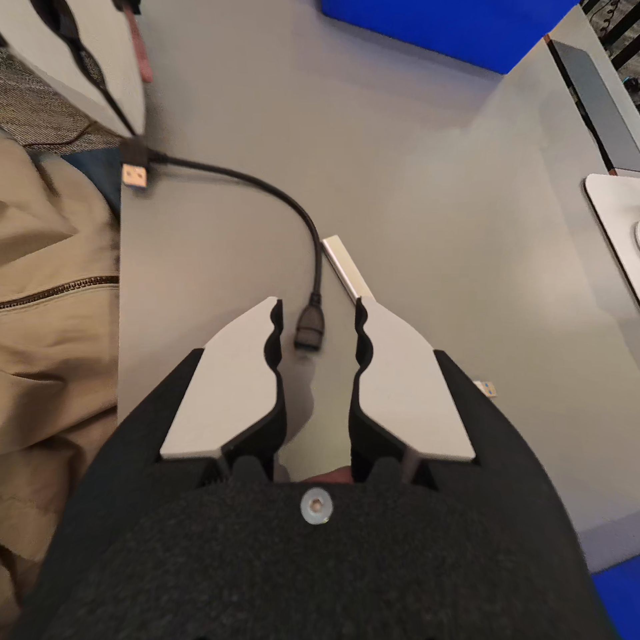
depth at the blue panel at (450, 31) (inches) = 12
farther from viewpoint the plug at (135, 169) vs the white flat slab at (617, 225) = white flat slab
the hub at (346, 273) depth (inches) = 8
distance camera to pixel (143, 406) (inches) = 3
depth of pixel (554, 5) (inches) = 12
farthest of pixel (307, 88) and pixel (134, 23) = pixel (307, 88)
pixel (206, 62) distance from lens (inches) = 9
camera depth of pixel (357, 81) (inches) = 11
